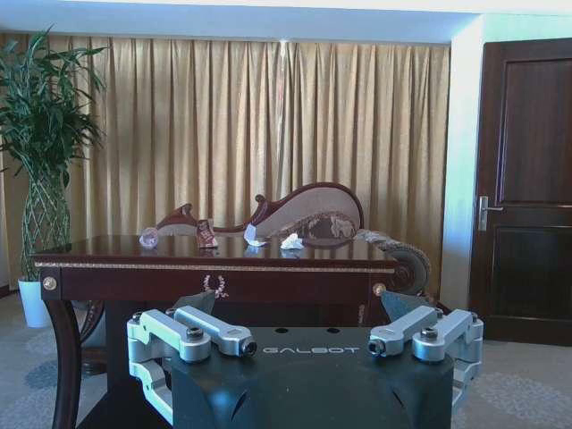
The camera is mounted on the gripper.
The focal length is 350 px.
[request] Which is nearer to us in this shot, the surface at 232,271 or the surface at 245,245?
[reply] surface at 232,271
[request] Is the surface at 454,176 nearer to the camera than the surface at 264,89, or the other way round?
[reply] surface at 454,176
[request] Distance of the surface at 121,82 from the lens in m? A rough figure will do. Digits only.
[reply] 3.1
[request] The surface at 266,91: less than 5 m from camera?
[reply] Yes
